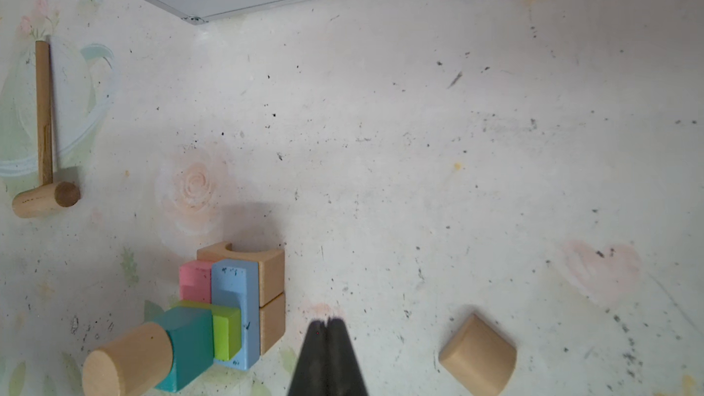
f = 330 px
<question>Quick one: the tan cylinder at (129, 364) or the wooden mallet, which is farther out from the camera?
1. the wooden mallet
2. the tan cylinder</question>
<answer>1</answer>
<question>Is the width of the tan cylinder at (129, 364) above 1 cm?
1. No
2. Yes</question>
<answer>2</answer>
<question>What is the distance between the tan cylinder at (129, 364) and the green block at (225, 313), measured point to point?
1. 5.9 cm
2. 2.9 cm
3. 1.5 cm</question>
<answer>1</answer>
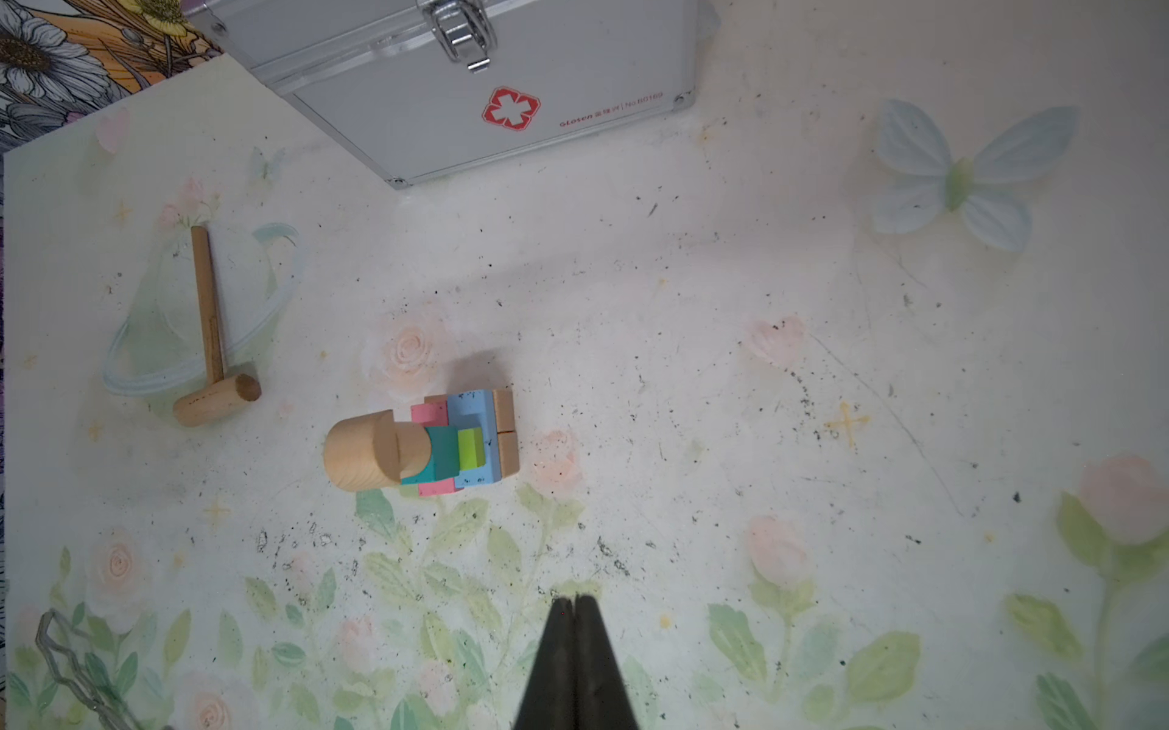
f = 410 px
<question>Quick one: the light-blue block at (469, 406) or the tan cylinder at (375, 449), which is farther out from the camera?
1. the light-blue block
2. the tan cylinder</question>
<answer>1</answer>
<question>What is the distance between the light-blue block at (469, 406) and the tan cylinder at (375, 449), measured point to point?
1. 26.5 cm
2. 15.4 cm
3. 8.9 cm</question>
<answer>3</answer>
